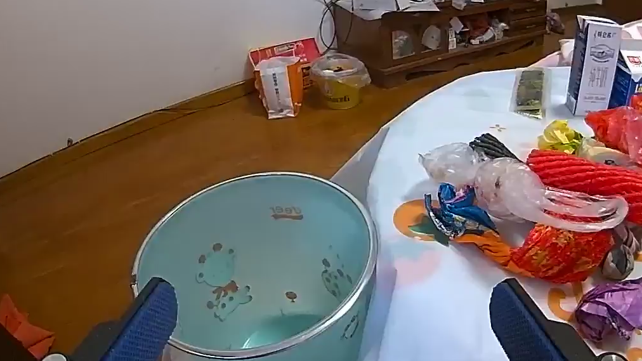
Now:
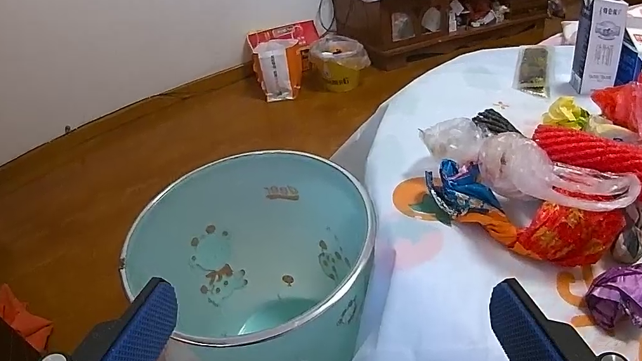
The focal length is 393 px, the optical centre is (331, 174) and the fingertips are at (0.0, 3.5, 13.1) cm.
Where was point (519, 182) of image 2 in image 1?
[512, 205]
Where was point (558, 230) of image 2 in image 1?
[549, 250]
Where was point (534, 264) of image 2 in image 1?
[527, 281]
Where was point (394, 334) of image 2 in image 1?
[394, 347]
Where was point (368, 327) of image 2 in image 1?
[370, 341]
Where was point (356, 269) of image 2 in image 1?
[359, 287]
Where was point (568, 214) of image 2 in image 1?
[559, 234]
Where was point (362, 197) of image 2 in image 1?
[364, 217]
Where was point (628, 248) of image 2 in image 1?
[617, 265]
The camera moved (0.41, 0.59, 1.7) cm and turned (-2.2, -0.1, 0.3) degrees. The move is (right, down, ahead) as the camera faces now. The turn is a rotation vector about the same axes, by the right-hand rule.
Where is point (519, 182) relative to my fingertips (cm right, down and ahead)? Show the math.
Same point in image 1: (512, 205)
Lens distortion: too large to triangulate
Depth ≈ 22.6 cm
Right of the camera ≈ 11.7 cm
Down from the camera ≈ 0.5 cm
From the fingertips = (right, down, depth) - fingertips = (11.7, 0.5, 22.6) - (0.0, 3.5, 13.1) = (11.7, -3.0, 9.5) cm
Is that point where the fingertips would close? no
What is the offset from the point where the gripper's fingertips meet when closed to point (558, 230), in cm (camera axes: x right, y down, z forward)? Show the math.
Same point in image 1: (549, 250)
Lens distortion: too large to triangulate
Depth ≈ 22.8 cm
Right of the camera ≈ 15.1 cm
Down from the camera ≈ 3.7 cm
From the fingertips = (right, down, depth) - fingertips = (15.1, 3.7, 22.8) - (0.0, 3.5, 13.1) = (15.1, 0.2, 9.7) cm
Is that point where the fingertips would close? no
